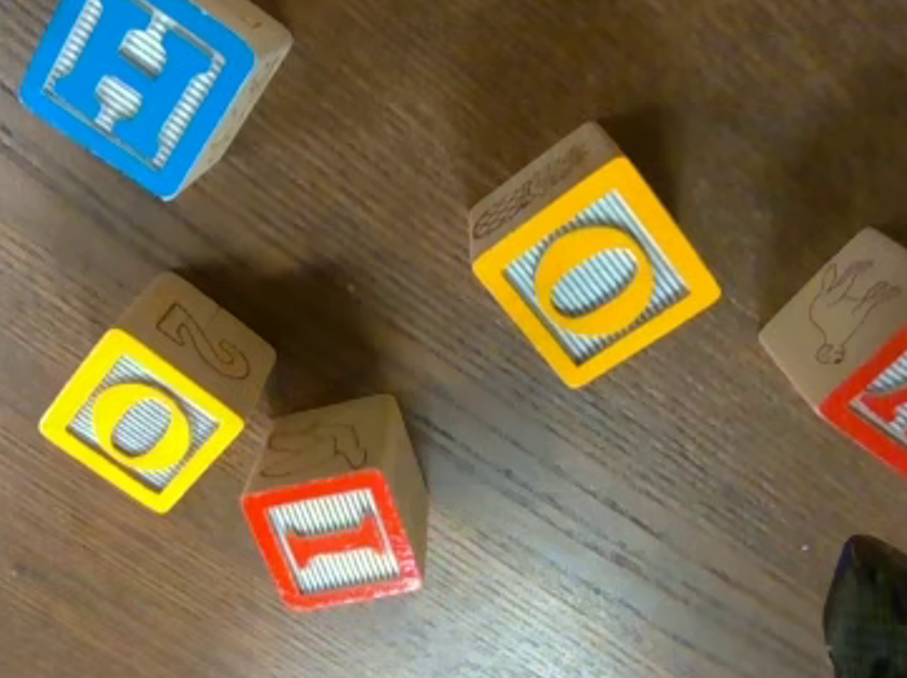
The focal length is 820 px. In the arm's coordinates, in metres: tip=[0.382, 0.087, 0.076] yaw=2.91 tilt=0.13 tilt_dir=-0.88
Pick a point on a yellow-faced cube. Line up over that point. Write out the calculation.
Yellow-faced cube: at (589, 267)
Where the gripper would land: (413, 328)
Gap right in the picture ≈ 0.030 m
Gap up in the picture ≈ 0.025 m
Picture right, in the arm's axes = (cos(yaw), sin(yaw)) = (cos(2.91), sin(2.91)) = (-0.973, 0.230)
Picture up, in the arm's axes = (-sin(yaw), cos(yaw)) = (-0.230, -0.973)
Move = gap right × picture right + gap up × picture up = 0.030 × (-0.973, 0.230) + 0.025 × (-0.230, -0.973) = (-0.035, -0.017) m
New position = tip + move = (0.382, 0.087) + (-0.035, -0.017) = (0.347, 0.070) m
Length of the move = √((-0.035)² + (-0.017)²) = 0.039 m
Already lined up (within 0.02 m)? 0.039 ≥ 0.02, so no
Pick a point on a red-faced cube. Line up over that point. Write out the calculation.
Red-faced cube: at (332, 500)
Where the gripper would land: (413, 328)
Gap right in the picture ≈ -0.014 m
Gap up in the picture ≈ -0.025 m
Picture right, in the arm's axes = (cos(yaw), sin(yaw)) = (cos(2.91), sin(2.91)) = (-0.973, 0.230)
Picture up, in the arm's axes = (-sin(yaw), cos(yaw)) = (-0.230, -0.973)
Move = gap right × picture right + gap up × picture up = -0.014 × (-0.973, 0.230) + (-0.025) × (-0.230, -0.973) = (0.019, 0.021) m
New position = tip + move = (0.382, 0.087) + (0.019, 0.021) = (0.401, 0.108) m
Length of the move = √(0.019² + 0.021²) = 0.028 m
Already lined up (within 0.02 m)? 0.028 ≥ 0.02, so no
